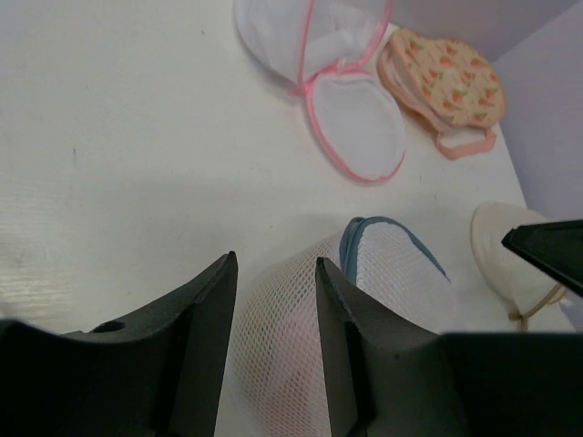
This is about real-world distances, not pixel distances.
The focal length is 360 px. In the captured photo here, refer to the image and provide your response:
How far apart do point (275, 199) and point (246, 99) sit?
0.122 metres

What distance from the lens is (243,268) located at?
34.2 centimetres

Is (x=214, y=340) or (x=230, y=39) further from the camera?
(x=230, y=39)

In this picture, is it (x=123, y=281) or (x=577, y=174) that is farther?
(x=577, y=174)

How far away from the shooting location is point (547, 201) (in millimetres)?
673

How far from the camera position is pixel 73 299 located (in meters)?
0.265

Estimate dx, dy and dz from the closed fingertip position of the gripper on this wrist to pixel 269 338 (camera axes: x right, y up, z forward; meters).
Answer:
(-0.009, -0.064, 0.099)

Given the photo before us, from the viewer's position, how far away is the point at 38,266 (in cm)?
26.1

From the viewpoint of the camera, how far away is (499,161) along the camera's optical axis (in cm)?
66.3

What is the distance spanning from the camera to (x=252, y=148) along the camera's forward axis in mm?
389

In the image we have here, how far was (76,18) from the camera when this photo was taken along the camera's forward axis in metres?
0.334

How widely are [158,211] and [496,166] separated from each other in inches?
23.90

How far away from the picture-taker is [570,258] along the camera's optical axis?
0.681ft

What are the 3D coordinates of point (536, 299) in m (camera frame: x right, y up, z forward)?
(0.338, -0.107, 0.483)

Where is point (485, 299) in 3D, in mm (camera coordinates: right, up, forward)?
(285, -115, 515)

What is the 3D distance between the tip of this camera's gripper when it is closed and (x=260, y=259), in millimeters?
206

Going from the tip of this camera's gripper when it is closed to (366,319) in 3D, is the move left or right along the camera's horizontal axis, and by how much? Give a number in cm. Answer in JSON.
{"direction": "right", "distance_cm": 2.4}

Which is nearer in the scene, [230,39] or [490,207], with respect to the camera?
[230,39]

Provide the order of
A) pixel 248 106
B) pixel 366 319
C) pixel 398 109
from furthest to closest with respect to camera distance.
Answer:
pixel 398 109, pixel 248 106, pixel 366 319

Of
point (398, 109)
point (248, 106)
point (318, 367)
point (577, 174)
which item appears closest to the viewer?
point (318, 367)

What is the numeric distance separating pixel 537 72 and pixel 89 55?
0.776 meters

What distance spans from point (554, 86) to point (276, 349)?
0.747 m

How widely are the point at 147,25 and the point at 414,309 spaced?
0.376 m

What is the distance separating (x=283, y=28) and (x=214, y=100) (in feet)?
0.345

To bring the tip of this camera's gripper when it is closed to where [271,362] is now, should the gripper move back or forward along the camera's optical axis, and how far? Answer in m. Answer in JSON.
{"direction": "forward", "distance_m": 0.094}

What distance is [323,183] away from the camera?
42.5cm

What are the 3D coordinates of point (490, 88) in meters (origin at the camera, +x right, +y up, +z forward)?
(0.383, 0.253, 0.675)
